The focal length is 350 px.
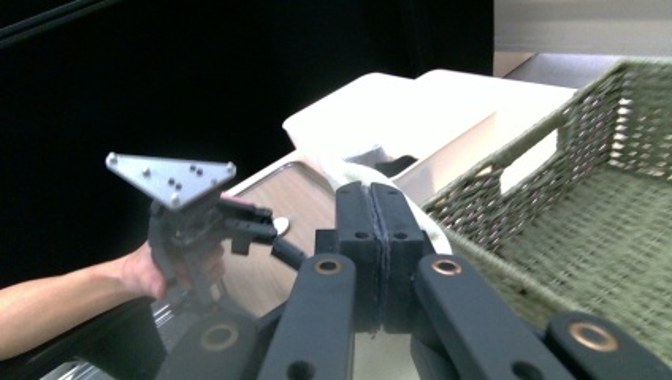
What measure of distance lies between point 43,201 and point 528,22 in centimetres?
198.2

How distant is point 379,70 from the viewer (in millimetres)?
1601

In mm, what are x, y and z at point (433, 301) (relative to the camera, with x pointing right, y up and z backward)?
(18, -21, -65)

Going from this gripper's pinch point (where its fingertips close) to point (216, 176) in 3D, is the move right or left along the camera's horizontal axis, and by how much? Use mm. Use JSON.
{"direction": "left", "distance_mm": 109}

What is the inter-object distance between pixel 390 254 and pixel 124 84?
1.303 m

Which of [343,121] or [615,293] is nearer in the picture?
[615,293]

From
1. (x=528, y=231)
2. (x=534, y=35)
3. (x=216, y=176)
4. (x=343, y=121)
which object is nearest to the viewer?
(x=216, y=176)

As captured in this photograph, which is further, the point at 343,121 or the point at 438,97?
the point at 343,121

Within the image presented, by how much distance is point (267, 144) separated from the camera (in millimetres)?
1468

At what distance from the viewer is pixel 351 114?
60.7cm

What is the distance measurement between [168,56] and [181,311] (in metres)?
1.131

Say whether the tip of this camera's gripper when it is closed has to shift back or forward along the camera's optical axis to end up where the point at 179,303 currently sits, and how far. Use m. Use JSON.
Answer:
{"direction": "forward", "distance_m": 0.152}

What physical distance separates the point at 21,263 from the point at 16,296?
109.8 centimetres

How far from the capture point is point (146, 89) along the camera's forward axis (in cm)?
115.7

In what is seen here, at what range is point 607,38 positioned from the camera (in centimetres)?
127.3

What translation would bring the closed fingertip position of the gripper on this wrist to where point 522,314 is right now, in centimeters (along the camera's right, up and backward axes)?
(9.8, -6.5, -8.3)

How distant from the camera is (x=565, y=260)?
0.300m

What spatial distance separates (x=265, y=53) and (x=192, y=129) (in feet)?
1.312

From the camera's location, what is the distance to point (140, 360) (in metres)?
0.462

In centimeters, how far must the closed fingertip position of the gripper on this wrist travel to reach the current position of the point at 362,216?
2.2

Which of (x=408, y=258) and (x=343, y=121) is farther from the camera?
(x=343, y=121)

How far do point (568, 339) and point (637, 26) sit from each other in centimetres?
162.1

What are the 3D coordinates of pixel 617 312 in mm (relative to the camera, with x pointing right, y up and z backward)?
(211, -93, -255)

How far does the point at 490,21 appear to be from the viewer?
124.6 centimetres

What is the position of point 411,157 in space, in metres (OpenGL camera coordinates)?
(0.085, 0.035, -0.385)

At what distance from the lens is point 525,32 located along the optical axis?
4.929 feet

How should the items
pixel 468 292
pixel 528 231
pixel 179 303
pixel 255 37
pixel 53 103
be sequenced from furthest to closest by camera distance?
pixel 255 37 > pixel 53 103 > pixel 528 231 > pixel 179 303 > pixel 468 292
